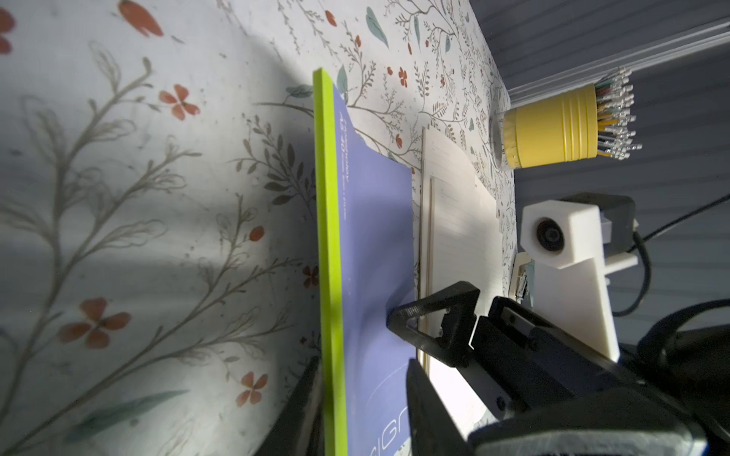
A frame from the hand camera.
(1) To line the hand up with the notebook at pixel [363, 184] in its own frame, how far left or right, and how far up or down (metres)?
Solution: 0.001 to the left, 0.037 up
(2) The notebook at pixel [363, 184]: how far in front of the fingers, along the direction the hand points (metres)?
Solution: 0.095
